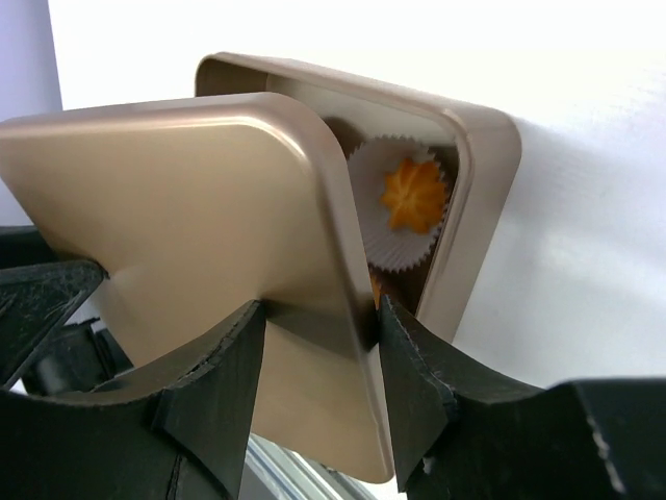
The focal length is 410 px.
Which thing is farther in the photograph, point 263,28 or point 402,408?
point 263,28

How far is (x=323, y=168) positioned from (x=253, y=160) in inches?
0.78

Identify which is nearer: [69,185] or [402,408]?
[402,408]

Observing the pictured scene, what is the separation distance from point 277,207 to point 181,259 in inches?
2.47

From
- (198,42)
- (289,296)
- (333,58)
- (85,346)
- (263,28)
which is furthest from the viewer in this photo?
(85,346)

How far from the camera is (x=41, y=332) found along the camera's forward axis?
0.643ft

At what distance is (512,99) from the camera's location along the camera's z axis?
0.19m

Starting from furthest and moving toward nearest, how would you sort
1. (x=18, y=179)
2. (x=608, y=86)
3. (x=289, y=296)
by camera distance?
(x=18, y=179) > (x=608, y=86) > (x=289, y=296)

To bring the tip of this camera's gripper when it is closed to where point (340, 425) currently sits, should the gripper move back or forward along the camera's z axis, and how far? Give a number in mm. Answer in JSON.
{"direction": "forward", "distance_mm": 24}

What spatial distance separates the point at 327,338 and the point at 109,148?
9.9 cm

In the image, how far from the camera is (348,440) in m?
0.18

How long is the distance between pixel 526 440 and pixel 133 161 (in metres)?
0.14

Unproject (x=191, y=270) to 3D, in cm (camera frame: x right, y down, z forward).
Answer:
(-5.6, 0.7, 16.1)

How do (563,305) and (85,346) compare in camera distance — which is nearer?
(563,305)

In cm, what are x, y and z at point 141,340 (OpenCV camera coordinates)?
(-10.9, 4.9, 23.0)

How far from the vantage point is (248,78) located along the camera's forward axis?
256 mm

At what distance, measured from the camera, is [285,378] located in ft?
0.57

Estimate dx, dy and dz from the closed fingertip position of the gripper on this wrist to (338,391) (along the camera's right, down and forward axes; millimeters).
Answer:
(7, 34, 9)

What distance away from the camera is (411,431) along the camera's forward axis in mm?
86

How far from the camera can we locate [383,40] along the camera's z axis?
223mm

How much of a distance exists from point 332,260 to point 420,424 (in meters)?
0.06

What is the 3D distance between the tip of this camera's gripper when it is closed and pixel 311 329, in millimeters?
10

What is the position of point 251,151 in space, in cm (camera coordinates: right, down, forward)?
(-2.2, -2.7, 11.0)

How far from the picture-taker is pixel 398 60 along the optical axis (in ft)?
0.72

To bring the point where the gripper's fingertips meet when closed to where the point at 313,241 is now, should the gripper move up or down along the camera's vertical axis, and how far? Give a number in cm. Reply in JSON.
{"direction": "up", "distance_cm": 2.3}

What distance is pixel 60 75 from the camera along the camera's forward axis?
586 millimetres

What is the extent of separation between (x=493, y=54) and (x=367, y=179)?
0.09 m
